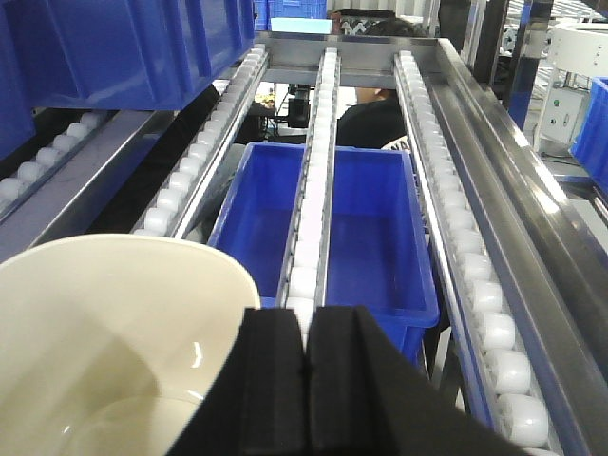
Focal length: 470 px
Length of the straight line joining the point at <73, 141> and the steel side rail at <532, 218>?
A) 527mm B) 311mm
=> A
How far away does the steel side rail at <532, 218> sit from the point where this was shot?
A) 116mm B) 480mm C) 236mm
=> B
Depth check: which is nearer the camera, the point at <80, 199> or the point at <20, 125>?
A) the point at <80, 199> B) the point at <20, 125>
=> A
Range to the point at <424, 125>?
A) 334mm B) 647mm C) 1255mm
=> B
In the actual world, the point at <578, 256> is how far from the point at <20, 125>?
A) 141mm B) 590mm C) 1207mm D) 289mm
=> B
